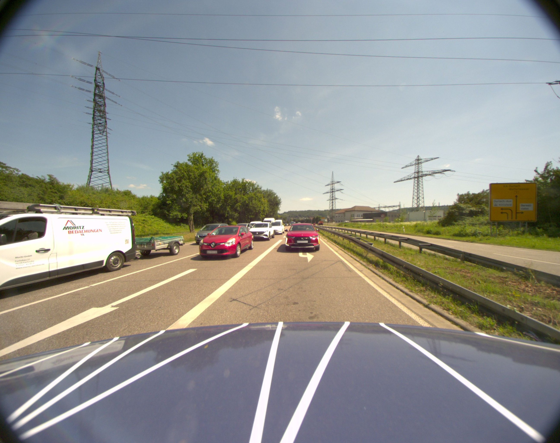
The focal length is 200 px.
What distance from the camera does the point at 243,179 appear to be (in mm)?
40988

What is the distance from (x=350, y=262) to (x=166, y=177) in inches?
689

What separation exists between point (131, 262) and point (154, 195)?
3673 centimetres

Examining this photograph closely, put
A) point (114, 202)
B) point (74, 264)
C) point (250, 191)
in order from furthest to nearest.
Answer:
point (250, 191), point (114, 202), point (74, 264)

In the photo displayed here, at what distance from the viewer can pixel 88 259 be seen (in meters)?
5.85

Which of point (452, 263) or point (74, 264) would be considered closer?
point (74, 264)

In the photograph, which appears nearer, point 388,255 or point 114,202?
point 388,255

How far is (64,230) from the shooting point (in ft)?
17.5

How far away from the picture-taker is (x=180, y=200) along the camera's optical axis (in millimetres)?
19584

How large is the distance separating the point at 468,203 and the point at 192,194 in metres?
41.7

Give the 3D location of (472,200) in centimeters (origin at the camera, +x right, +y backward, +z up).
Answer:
(3139, -3218, 377)

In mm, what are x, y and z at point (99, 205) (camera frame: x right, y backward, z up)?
(-21359, -23089, 2126)

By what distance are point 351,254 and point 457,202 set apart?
38.5 meters

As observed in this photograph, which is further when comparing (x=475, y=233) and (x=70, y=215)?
(x=475, y=233)

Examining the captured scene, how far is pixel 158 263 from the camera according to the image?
8654mm

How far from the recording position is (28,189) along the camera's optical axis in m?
14.7

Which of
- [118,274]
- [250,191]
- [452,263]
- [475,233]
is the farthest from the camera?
[250,191]

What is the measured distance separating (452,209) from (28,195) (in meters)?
47.5

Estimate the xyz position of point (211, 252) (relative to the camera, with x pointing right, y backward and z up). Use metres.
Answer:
(-2.85, -8.05, -1.18)

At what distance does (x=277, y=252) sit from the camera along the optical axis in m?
11.0

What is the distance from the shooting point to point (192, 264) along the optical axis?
27.1 ft

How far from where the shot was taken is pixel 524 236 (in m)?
16.8

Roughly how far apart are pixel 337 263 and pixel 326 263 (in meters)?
0.43
